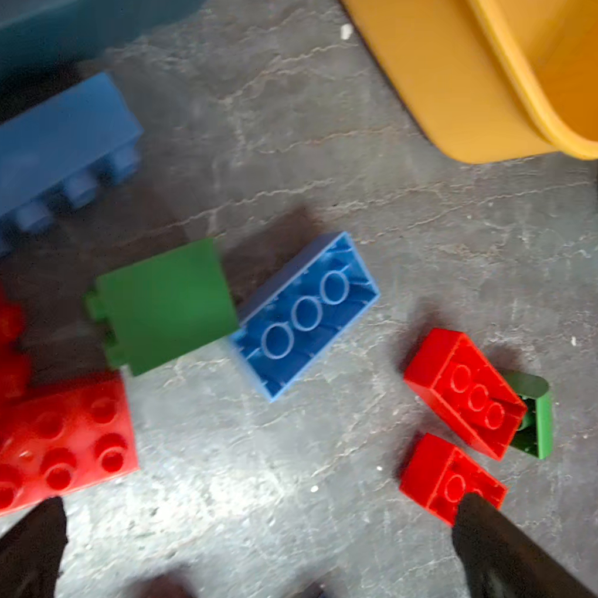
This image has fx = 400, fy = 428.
**Question:** Would a right-to-left scan of this photo reach the overturned blue brick @ 304,314 before the green brick @ 165,305?
**Answer:** Yes

**Question:** Which of the two gets the larger horizontal pixel coordinate, the overturned blue brick @ 304,314 or the flat red brick @ 13,455?
**Answer:** The overturned blue brick

**Question:** Which image half, right or left, should the arm drop a lid in so it shares a side with the green brick @ 165,305?
**Answer:** Left

**Question:** When laying out callouts, which side of the flat red brick @ 13,455, left or right, is nearer the gripper?
**Answer:** Right

